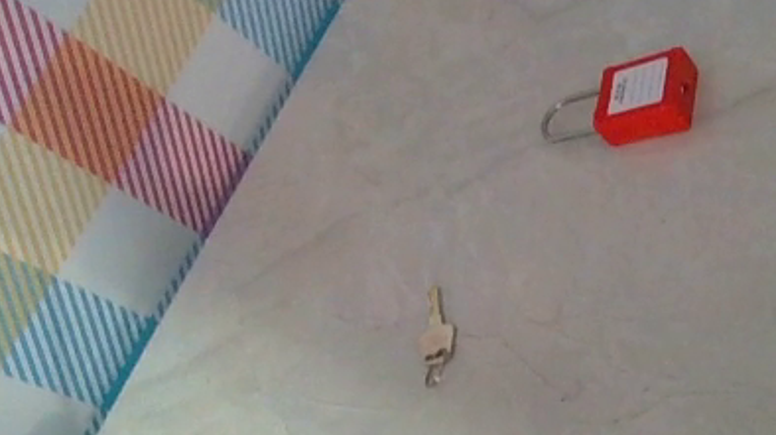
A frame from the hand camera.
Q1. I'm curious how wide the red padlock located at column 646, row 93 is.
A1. About 4.0 cm.

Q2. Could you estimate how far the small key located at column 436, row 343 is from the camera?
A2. The camera is 41.8 cm from the small key located at column 436, row 343.

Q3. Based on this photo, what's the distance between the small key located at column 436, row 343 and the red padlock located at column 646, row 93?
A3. Approximately 16.9 cm.

